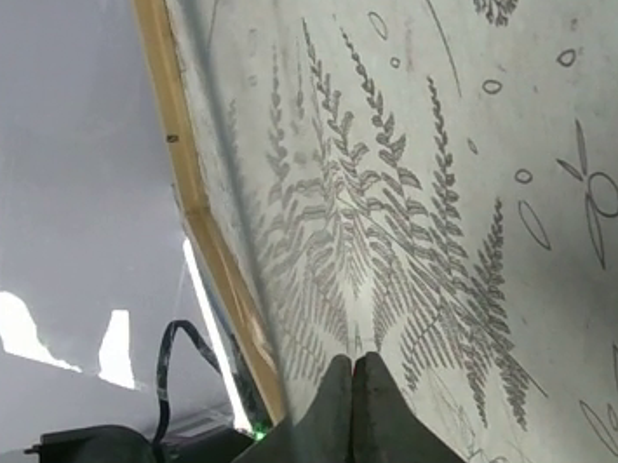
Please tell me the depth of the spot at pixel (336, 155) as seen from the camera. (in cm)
21.2
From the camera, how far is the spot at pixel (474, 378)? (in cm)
16.5
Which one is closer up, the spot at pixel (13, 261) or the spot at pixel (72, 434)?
spot at pixel (72, 434)
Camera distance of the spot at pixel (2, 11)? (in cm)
58.2
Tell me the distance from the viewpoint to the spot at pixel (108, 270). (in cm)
71.7
